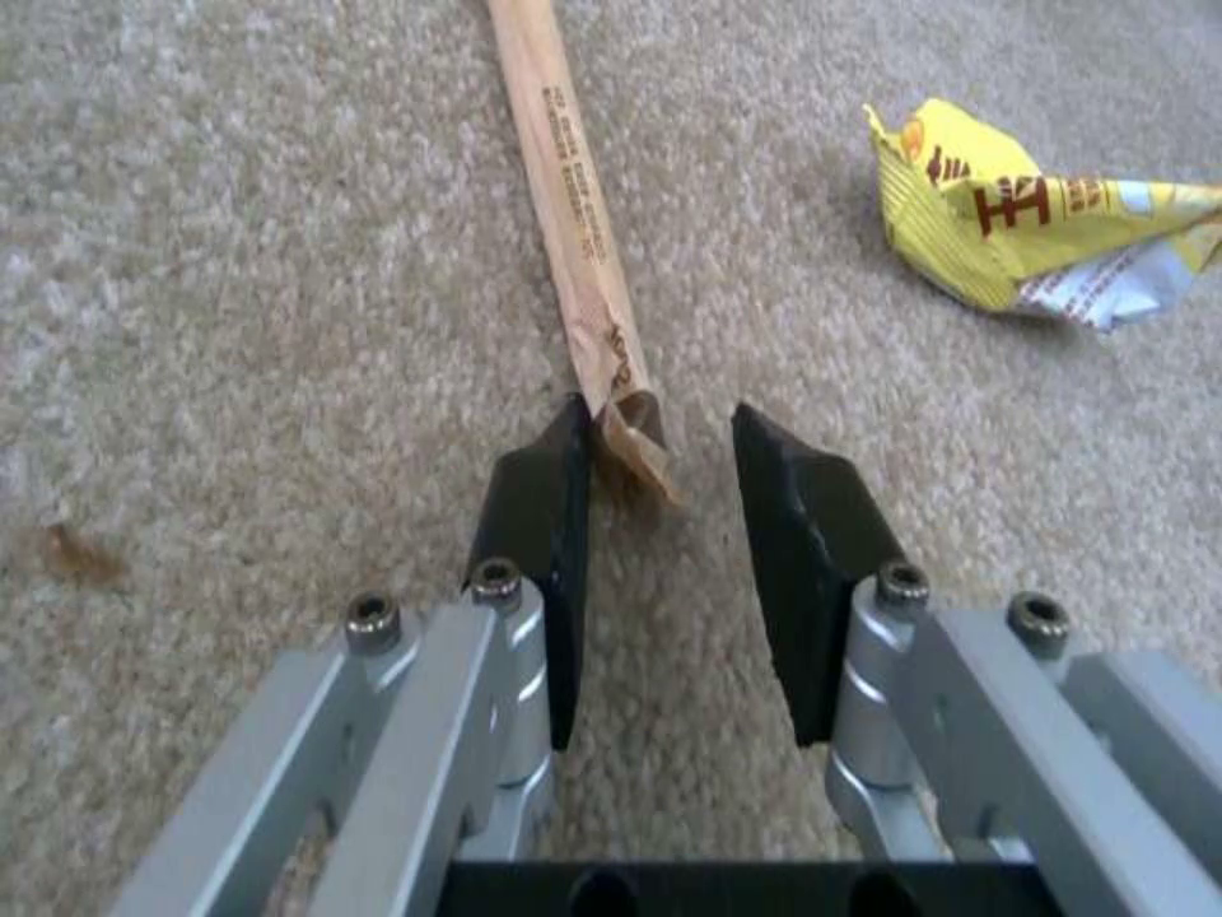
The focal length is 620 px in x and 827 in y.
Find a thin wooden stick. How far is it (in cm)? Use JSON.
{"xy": [572, 229], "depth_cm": 14.2}
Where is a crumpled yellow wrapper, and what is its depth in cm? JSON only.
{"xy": [1018, 215], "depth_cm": 17.7}
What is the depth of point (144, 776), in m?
0.08
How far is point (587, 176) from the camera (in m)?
0.15
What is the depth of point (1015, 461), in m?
0.17
